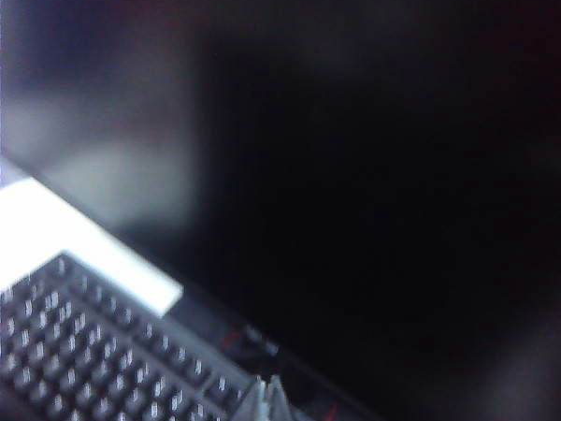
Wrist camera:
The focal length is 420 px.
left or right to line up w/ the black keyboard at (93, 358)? left
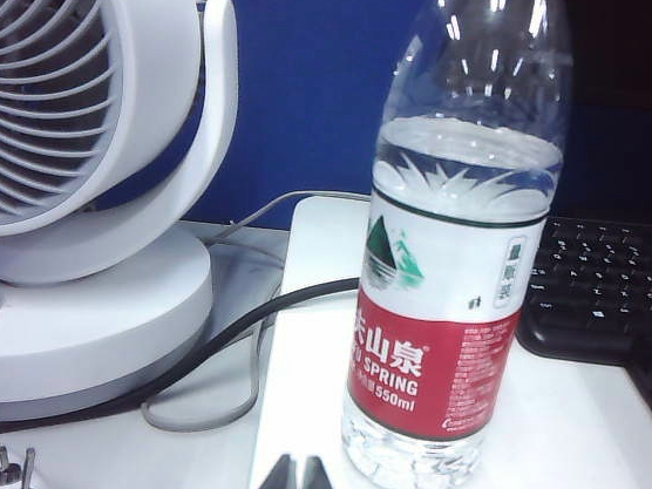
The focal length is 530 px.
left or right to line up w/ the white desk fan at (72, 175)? left
